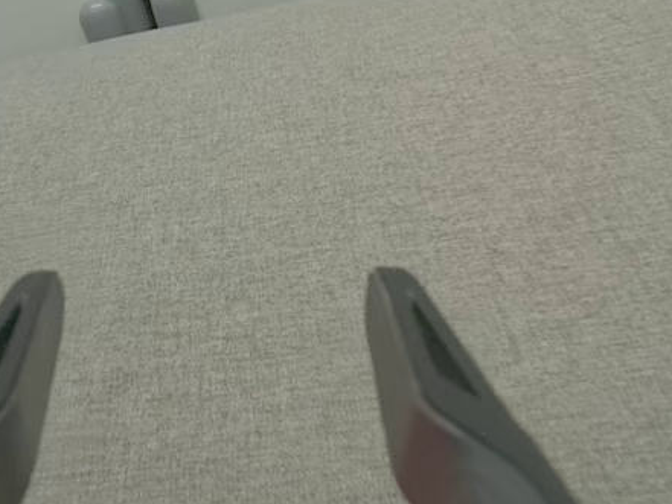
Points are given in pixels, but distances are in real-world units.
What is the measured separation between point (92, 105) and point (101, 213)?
0.075 m

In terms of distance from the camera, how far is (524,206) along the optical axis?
22.2cm

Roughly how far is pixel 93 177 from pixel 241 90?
0.068 meters

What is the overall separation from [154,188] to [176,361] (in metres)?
0.075

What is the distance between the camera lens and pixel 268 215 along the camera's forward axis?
234 mm

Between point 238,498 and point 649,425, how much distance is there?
0.088 meters

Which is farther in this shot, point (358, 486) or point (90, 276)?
point (90, 276)

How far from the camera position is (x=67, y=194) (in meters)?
0.257

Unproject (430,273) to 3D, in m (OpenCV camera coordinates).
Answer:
(0.024, 0.005, 0.210)

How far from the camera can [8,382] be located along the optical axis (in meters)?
0.081

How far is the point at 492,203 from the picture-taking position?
224 mm

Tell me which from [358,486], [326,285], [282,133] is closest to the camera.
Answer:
[358,486]

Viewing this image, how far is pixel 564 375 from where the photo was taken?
18.5 centimetres

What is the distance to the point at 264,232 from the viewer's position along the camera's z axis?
230 mm

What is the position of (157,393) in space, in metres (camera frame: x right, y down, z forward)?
(-0.046, 0.037, 0.195)

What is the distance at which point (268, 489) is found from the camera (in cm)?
17.4

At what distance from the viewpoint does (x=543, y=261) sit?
0.208 meters

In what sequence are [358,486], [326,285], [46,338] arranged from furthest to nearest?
[326,285] > [358,486] > [46,338]

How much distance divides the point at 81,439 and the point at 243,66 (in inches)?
6.86

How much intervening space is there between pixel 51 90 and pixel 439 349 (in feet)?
0.907

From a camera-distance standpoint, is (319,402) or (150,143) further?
(150,143)

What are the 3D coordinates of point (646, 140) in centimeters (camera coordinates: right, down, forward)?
(8.8, -3.3, 23.4)

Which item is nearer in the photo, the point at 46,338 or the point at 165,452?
the point at 46,338
